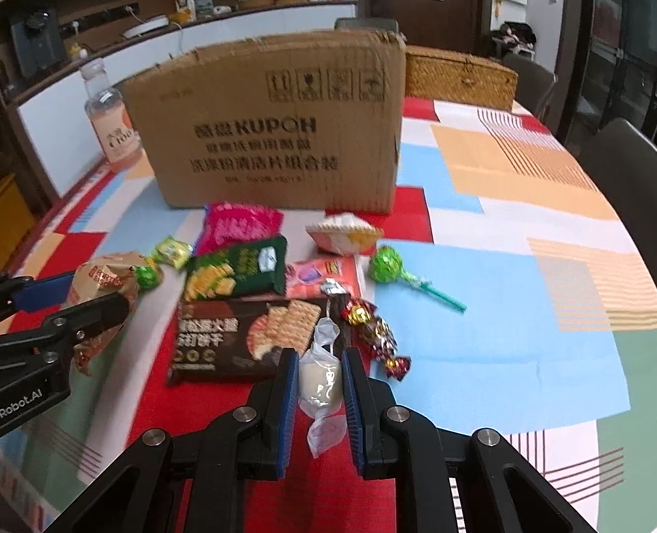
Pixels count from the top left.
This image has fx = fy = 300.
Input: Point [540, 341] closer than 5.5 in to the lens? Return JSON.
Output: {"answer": false}
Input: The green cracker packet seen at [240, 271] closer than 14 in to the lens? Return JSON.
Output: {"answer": true}
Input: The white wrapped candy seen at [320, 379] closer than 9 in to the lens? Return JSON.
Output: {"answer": true}
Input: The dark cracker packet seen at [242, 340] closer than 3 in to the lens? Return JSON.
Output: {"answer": false}
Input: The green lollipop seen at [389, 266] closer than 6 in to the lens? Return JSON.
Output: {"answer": false}
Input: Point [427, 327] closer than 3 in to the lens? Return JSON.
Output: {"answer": false}
